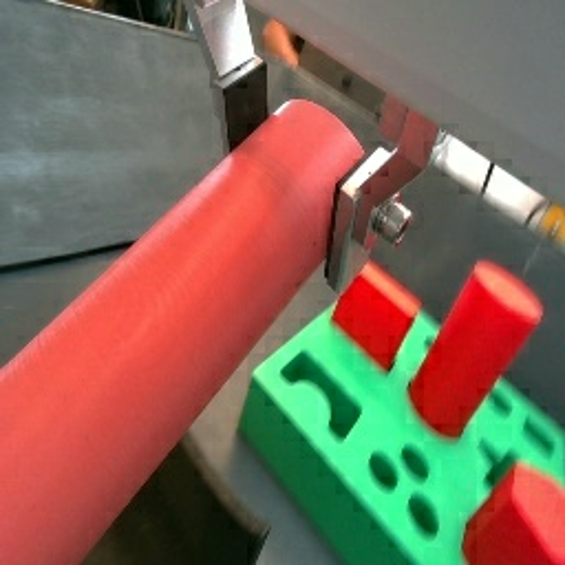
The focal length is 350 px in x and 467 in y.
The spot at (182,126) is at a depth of 45.6cm.
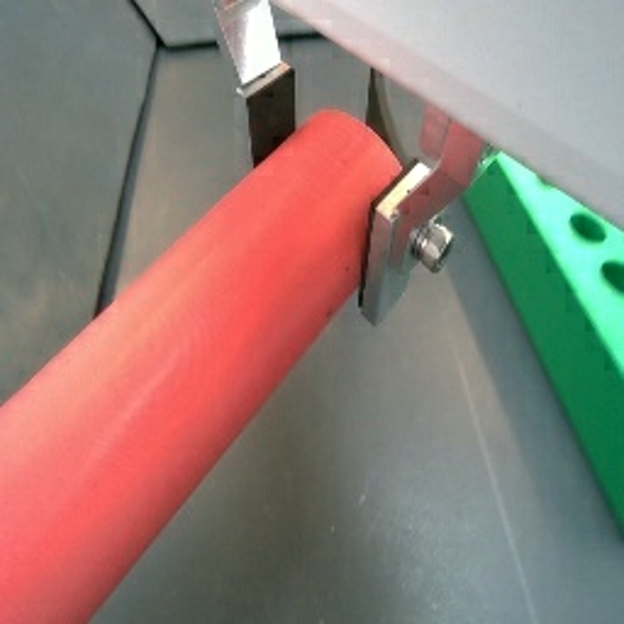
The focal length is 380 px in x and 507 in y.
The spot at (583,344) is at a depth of 21.4cm.
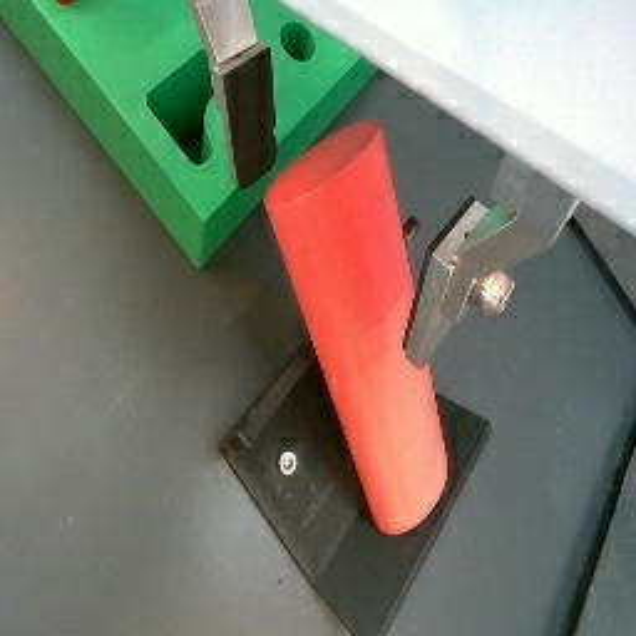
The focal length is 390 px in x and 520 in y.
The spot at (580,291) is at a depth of 33.8cm.
